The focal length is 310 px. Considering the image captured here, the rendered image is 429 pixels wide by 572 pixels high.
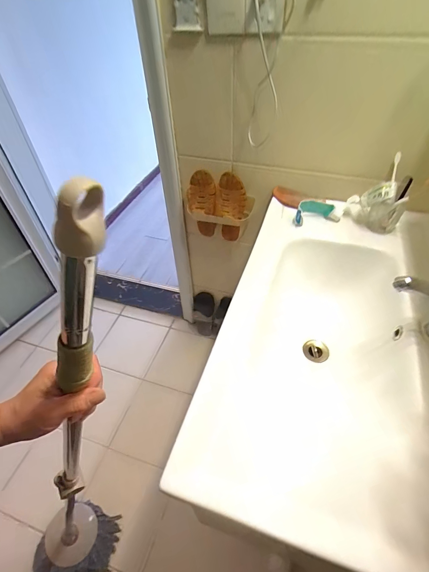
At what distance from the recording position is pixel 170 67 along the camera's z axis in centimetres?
77.0

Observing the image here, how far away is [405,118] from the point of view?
733 mm

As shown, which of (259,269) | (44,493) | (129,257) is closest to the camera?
(259,269)

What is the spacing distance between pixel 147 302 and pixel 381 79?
4.329ft

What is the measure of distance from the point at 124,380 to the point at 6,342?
62.4 centimetres

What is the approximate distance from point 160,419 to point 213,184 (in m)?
0.938

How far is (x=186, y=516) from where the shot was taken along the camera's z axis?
1028 millimetres

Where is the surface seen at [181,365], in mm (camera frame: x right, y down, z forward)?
(-166, 398, 1524)

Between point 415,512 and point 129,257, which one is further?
point 129,257

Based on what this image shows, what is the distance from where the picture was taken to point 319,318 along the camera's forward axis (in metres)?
0.789

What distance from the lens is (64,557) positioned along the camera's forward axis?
0.936 m

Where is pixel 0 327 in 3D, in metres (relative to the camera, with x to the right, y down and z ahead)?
(-1.020, 0.198, 1.453)

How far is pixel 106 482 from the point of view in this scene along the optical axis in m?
1.095

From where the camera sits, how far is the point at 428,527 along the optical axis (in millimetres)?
394

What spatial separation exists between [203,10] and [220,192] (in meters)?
0.416

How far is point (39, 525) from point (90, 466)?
8.62 inches

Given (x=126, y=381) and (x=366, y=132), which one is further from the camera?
(x=126, y=381)

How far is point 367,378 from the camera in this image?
64.0 centimetres

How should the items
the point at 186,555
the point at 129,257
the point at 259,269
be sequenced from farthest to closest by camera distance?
the point at 129,257 → the point at 186,555 → the point at 259,269

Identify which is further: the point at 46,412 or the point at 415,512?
the point at 415,512

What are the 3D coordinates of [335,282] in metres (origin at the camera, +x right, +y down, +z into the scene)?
(0.315, -0.010, 0.795)

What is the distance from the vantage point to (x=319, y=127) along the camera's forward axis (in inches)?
30.46

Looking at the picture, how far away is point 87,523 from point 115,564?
0.152m
